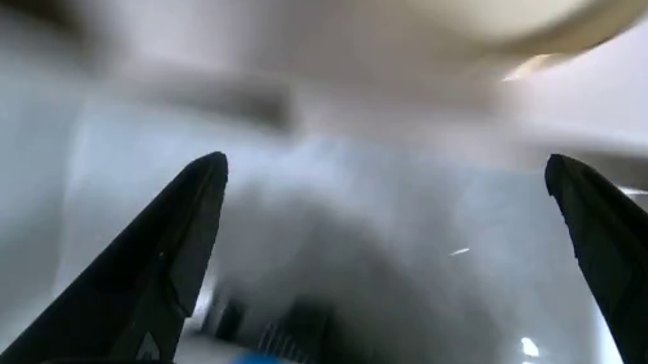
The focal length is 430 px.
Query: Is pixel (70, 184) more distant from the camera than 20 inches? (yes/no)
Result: Yes
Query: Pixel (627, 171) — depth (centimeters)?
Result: Roughly 42 centimeters
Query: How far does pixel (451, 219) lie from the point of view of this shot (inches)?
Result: Roughly 23 inches
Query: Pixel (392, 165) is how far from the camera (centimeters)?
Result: Roughly 62 centimeters
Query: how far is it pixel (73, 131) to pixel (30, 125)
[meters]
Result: Roughly 0.07 meters
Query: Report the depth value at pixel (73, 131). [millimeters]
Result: Roughly 758 millimeters
